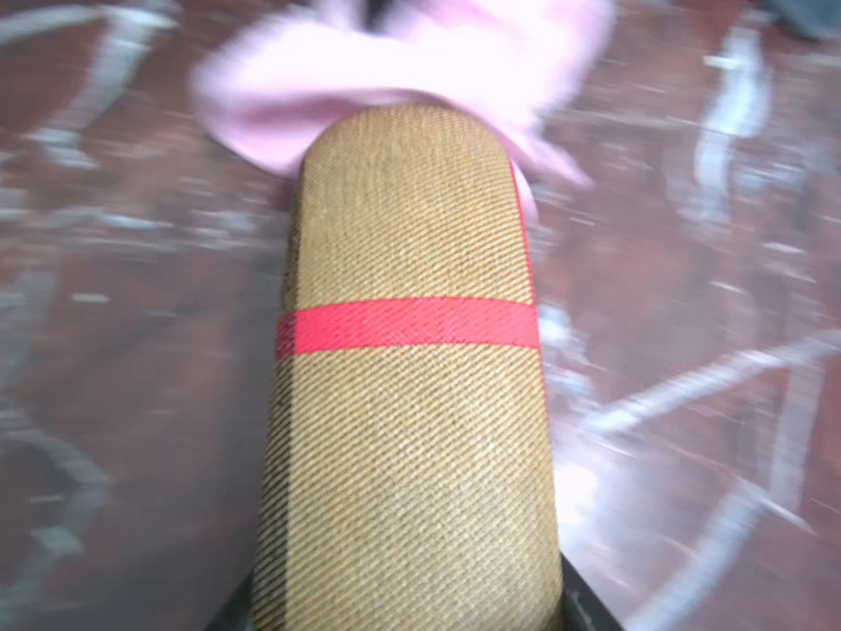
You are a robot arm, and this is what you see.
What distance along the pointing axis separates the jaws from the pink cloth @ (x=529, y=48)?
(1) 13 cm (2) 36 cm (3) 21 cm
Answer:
1
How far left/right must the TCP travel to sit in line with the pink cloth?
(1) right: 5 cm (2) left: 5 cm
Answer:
1
